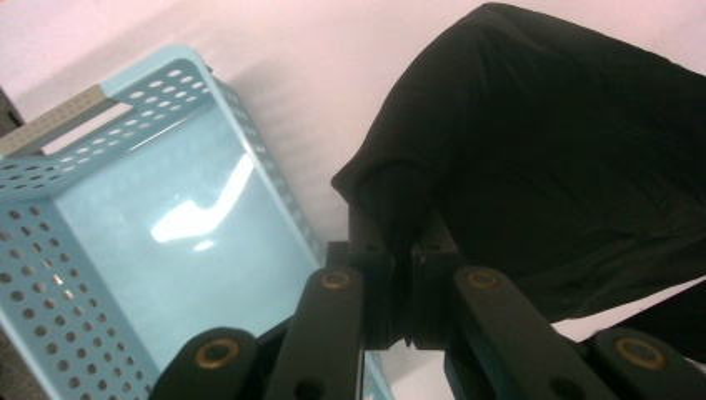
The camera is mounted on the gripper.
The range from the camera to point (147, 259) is 12.7 inches.
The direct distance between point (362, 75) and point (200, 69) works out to 5.2 inches.
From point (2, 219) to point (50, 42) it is 5.9 inches.
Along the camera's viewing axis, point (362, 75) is 12.0 inches out.
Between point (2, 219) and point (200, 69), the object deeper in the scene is point (2, 219).
